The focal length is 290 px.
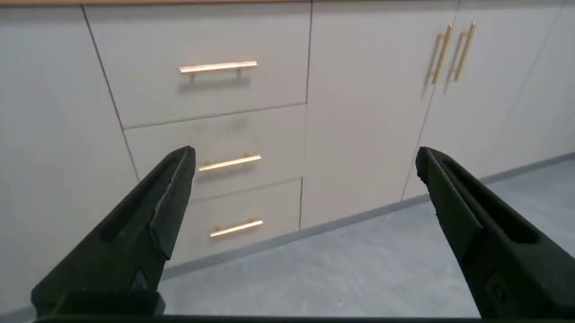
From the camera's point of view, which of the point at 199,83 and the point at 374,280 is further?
the point at 374,280

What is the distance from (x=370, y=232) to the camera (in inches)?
41.11

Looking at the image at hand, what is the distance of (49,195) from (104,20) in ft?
1.174

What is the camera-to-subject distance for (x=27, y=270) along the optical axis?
0.638 m

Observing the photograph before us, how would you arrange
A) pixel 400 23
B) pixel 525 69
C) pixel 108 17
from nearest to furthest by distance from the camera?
pixel 108 17
pixel 400 23
pixel 525 69

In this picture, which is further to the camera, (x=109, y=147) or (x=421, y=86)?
(x=421, y=86)

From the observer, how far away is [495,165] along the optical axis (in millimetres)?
1191

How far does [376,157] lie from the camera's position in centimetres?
87.7

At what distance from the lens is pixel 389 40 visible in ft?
2.223

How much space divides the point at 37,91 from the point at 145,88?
0.525 ft

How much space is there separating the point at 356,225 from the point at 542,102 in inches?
32.07

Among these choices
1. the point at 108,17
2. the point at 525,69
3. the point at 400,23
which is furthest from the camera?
the point at 525,69

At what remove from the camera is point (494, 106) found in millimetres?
968

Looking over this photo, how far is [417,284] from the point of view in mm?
882

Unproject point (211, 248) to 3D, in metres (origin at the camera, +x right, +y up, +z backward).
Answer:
(-0.204, -0.242, -0.799)

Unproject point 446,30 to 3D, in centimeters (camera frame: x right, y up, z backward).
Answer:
(39.6, 32.4, -72.5)

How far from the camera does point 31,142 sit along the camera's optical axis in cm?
51.0

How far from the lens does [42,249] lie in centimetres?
62.6

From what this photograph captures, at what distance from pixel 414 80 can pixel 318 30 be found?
0.327m

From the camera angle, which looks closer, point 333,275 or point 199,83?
point 199,83

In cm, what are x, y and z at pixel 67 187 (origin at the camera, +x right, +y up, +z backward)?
(-43.1, -5.5, -57.6)

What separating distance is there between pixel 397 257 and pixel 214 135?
2.376 feet

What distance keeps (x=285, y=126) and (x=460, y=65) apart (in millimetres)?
525
